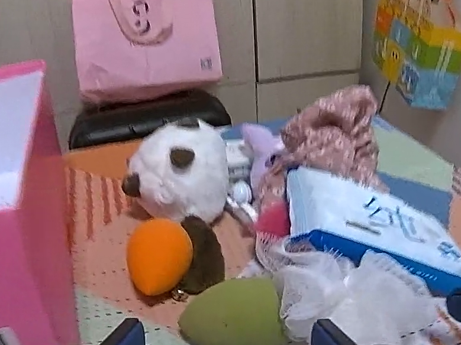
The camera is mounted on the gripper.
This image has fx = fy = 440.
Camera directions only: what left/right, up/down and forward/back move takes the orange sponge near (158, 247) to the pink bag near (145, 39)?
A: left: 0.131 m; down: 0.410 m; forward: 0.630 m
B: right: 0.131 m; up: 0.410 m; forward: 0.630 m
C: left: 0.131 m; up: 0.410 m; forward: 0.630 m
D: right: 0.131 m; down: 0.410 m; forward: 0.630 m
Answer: C: left: 0.131 m; up: 0.410 m; forward: 0.630 m
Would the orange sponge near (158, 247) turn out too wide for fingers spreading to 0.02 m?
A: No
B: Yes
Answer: B: Yes
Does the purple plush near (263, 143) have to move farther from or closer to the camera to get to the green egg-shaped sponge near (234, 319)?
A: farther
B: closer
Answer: B: closer
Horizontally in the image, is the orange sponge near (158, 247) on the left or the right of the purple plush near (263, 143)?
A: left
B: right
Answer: A: left
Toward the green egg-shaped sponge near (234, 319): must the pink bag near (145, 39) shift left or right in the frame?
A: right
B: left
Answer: A: right
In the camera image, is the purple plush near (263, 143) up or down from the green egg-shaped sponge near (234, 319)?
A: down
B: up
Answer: B: up
